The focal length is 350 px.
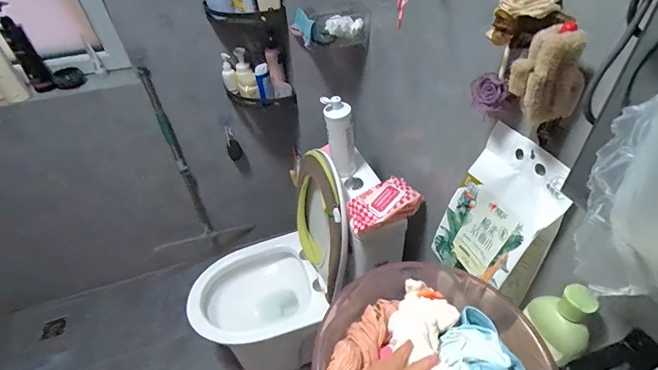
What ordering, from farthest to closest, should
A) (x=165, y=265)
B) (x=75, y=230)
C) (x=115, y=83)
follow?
(x=165, y=265) → (x=75, y=230) → (x=115, y=83)

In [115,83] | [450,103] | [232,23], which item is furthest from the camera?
[115,83]

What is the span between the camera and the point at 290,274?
1.382 meters

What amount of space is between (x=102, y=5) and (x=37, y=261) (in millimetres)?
1052

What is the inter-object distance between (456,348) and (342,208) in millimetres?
456

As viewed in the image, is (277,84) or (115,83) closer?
(277,84)

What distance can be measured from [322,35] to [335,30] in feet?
0.134

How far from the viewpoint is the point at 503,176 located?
23.89 inches

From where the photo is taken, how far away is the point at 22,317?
4.722 ft

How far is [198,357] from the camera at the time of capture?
1.418 metres

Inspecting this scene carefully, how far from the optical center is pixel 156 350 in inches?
57.71

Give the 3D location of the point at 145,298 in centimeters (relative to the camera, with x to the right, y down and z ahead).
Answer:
(-84.5, 52.3, 161.4)

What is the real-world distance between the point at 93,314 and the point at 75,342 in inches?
4.66

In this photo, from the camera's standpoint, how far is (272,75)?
115.0 centimetres

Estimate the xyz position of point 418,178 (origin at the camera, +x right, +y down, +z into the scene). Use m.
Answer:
(0.289, -0.022, 1.130)

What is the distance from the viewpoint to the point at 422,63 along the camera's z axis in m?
1.012

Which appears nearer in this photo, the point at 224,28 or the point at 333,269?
the point at 333,269

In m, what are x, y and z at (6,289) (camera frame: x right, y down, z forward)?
(-1.282, 0.414, 1.397)

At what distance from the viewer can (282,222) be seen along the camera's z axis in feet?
6.375

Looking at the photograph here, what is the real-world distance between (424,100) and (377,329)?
0.729 m

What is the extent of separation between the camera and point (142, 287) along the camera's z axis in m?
1.648

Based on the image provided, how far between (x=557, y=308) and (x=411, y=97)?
28.94 inches
